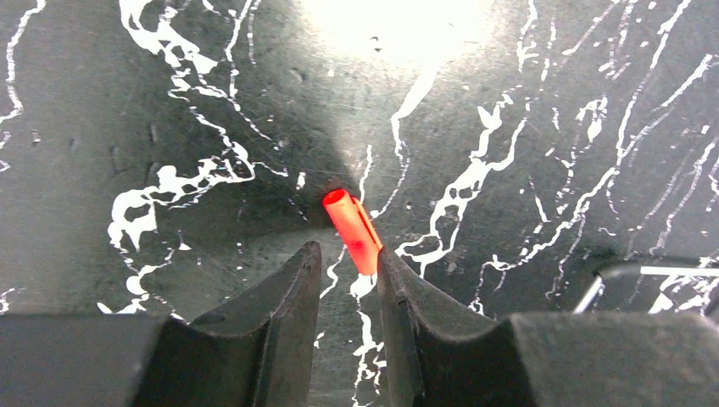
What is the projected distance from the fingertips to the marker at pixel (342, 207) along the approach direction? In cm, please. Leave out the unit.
1.3

